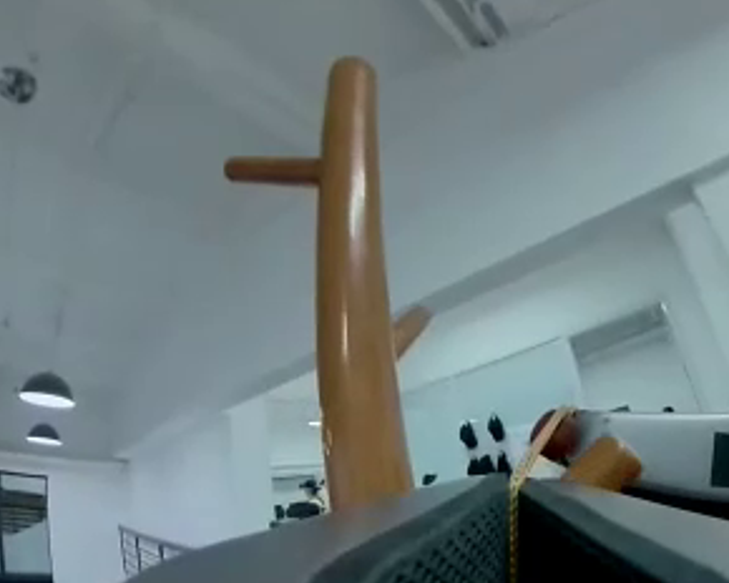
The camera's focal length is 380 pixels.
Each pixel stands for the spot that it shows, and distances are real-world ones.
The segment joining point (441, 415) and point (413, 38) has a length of 3.343m.
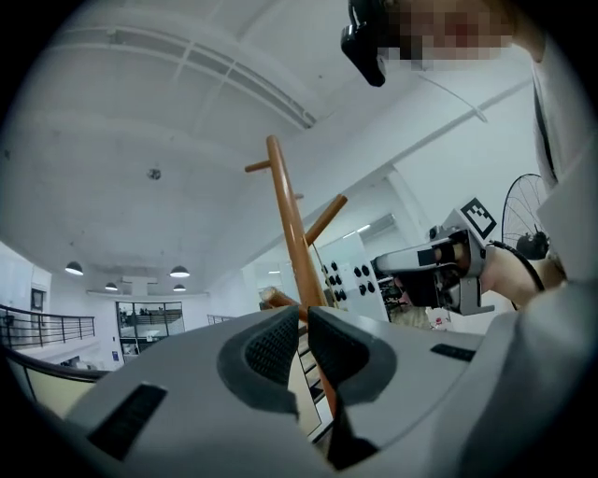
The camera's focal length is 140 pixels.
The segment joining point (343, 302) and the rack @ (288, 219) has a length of 3.701m.
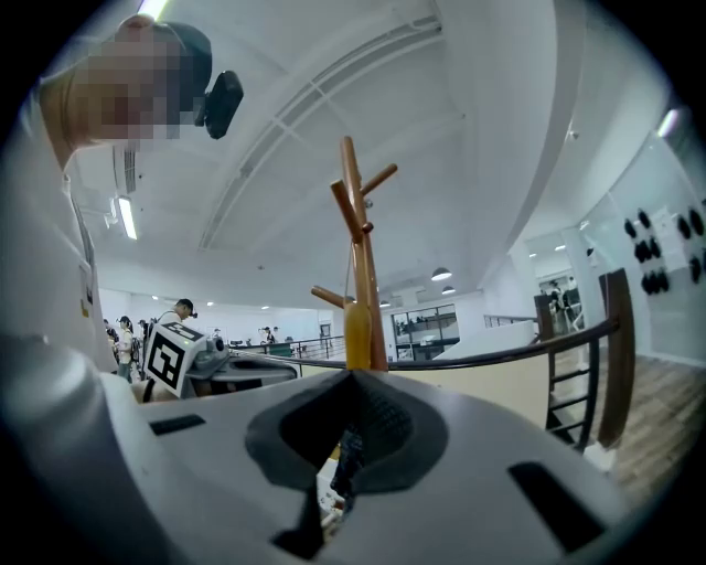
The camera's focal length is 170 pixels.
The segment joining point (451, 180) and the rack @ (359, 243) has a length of 3.465m.
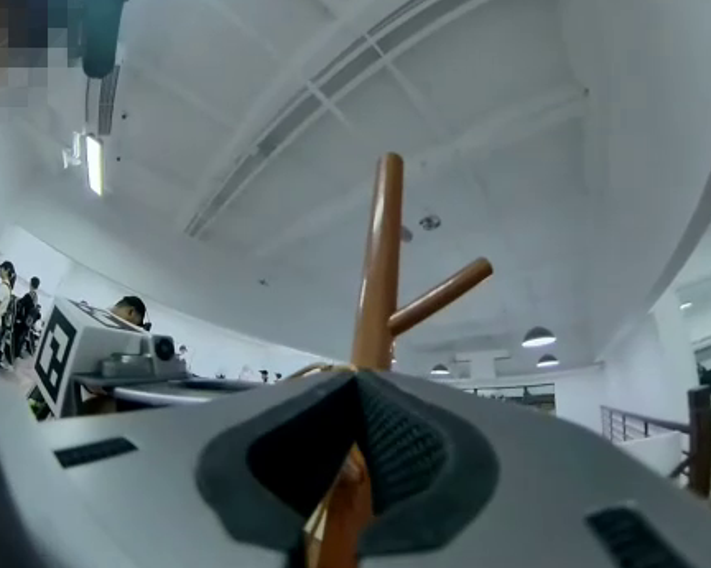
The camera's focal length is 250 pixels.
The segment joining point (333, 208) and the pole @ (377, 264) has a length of 3.069m.
